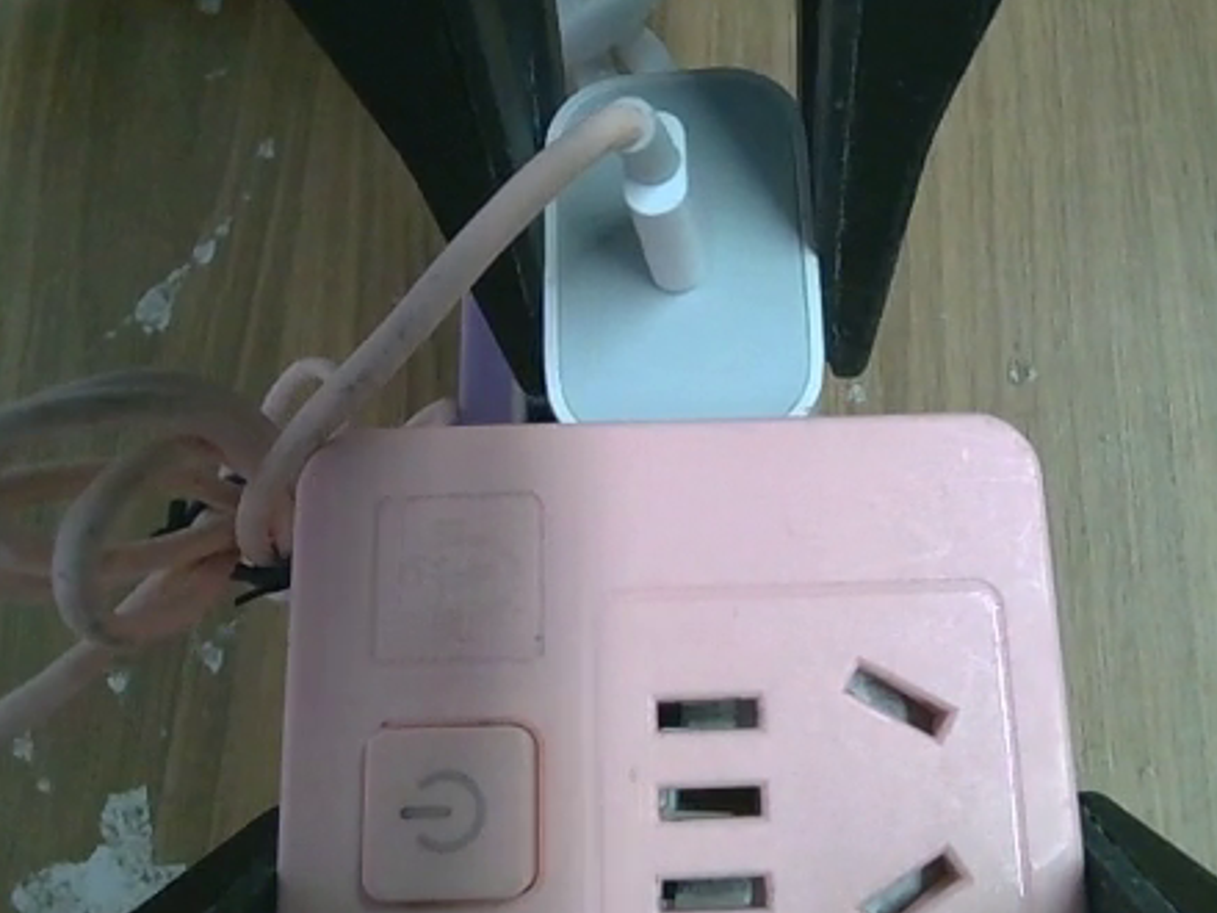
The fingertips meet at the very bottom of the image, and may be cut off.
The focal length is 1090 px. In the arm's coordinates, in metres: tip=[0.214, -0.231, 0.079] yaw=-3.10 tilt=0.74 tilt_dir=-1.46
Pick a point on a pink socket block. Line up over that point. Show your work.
Pink socket block: pixel (679, 784)
Spot straight below the gripper: (693, 873)
Offset right in the image ~ 0.000 m
Offset up in the image ~ 0.008 m
Image right, in the arm's axes = (cos(yaw), sin(yaw)) = (cos(-3.10), sin(-3.10)) = (-0.999, -0.042)
Image up, in the arm's axes = (-sin(yaw), cos(yaw)) = (0.042, -0.999)
Move = offset right * image right + offset up * image up = 0.000 * (-0.999, -0.042) + 0.008 * (0.042, -0.999) = (0.000, -0.008) m
Target = tip + move = (0.214, -0.231) + (0.000, -0.008) = (0.214, -0.239) m
Distance to move = sqrt(0.000**2 + (-0.008)**2) = 0.008 m
Lined up before moving (within 0.02 m)? 0.008 < 0.02, so yes
